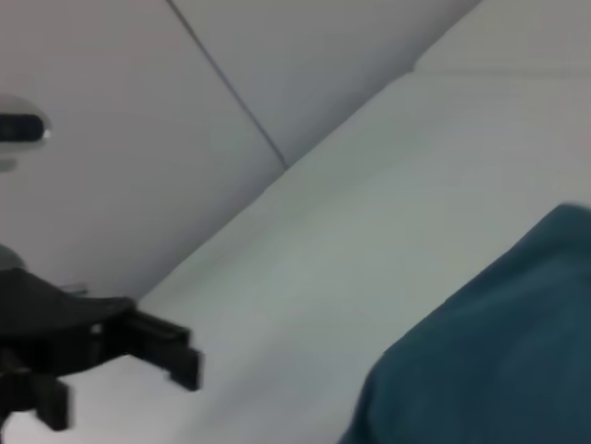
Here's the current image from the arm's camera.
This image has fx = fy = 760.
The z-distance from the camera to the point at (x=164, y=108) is 83.1 cm.
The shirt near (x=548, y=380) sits 38.5 cm from the camera.
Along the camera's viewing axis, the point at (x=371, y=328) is 52.3 cm out.
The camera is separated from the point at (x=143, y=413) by 63.1 cm.
